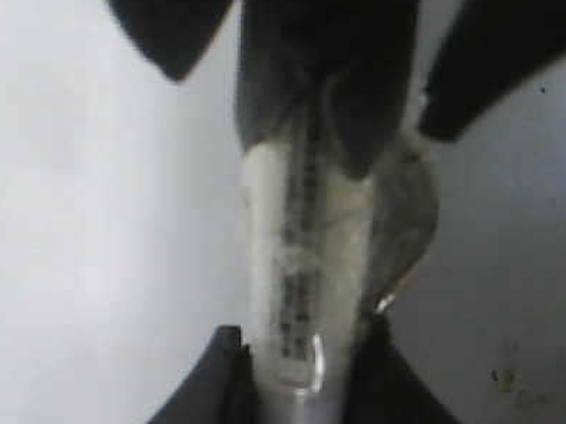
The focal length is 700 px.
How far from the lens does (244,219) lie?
0.268m

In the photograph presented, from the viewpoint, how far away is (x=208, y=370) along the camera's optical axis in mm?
107

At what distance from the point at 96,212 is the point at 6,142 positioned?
3.6 cm

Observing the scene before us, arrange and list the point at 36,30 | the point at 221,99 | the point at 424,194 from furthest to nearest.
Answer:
the point at 221,99 > the point at 36,30 > the point at 424,194

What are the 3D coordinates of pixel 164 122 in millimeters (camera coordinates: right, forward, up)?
(-40, 238, 30)

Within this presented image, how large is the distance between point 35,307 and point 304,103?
16.9cm

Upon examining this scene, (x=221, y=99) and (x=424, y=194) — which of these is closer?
(x=424, y=194)

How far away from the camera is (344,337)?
105mm

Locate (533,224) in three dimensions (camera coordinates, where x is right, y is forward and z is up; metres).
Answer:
(0.322, 0.895, -0.016)

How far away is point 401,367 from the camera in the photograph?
105 millimetres

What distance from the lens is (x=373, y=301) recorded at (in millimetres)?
109

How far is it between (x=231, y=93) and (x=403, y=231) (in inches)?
5.94

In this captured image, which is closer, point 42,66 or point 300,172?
point 300,172

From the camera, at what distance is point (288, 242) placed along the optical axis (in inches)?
3.92

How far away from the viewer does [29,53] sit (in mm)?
211

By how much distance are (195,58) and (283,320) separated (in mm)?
40

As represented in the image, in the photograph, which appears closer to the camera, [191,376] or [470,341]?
[191,376]

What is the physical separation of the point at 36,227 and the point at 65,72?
5.0 centimetres

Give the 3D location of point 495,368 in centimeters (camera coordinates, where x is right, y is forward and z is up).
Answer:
(28.2, 92.7, -20.9)

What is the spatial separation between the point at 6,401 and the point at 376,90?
0.192 metres

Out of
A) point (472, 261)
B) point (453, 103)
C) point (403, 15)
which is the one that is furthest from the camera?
point (472, 261)

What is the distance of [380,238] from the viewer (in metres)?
0.107

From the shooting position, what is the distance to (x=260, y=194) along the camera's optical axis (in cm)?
10.1
